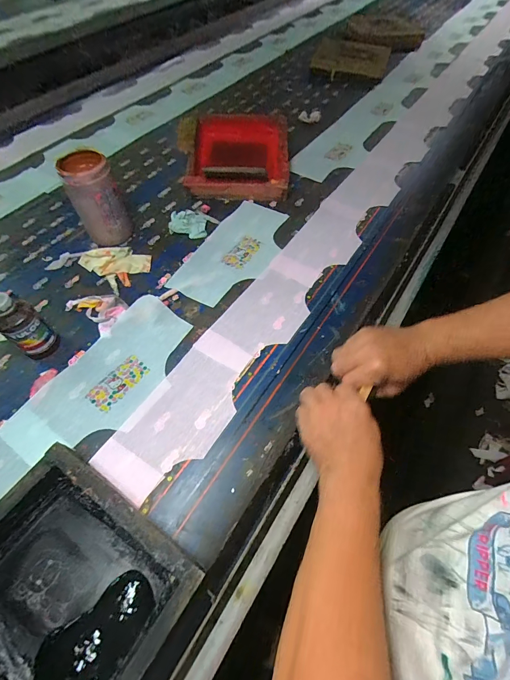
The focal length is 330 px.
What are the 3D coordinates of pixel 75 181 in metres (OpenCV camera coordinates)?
(-0.331, -0.292, 0.606)

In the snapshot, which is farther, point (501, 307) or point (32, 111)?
point (32, 111)

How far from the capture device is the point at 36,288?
68.0 centimetres

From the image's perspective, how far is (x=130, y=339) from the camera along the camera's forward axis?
59.4 centimetres

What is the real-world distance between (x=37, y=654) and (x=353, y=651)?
361mm

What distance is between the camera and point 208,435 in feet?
1.66

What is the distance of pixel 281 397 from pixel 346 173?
718mm

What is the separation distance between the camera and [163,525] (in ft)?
1.44

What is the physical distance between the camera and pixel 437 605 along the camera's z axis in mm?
273

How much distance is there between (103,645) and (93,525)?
126 millimetres

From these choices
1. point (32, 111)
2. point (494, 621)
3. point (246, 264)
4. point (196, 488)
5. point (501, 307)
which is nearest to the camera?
point (494, 621)

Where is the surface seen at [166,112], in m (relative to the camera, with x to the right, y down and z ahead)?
(-0.323, -0.829, 1.196)

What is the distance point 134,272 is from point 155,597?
0.56m

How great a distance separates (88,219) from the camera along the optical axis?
26.90 inches

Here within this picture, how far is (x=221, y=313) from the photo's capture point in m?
0.63

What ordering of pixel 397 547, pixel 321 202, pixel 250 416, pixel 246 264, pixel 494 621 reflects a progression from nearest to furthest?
pixel 494 621 → pixel 397 547 → pixel 250 416 → pixel 246 264 → pixel 321 202

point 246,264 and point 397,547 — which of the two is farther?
point 246,264

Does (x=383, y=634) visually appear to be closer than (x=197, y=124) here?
Yes

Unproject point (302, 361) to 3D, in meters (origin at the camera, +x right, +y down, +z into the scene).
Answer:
(0.084, 0.038, 0.580)

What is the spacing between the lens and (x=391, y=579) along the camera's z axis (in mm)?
332

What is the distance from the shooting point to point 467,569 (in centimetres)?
27.2

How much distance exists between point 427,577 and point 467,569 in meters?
0.04

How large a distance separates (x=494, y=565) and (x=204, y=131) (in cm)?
102.2
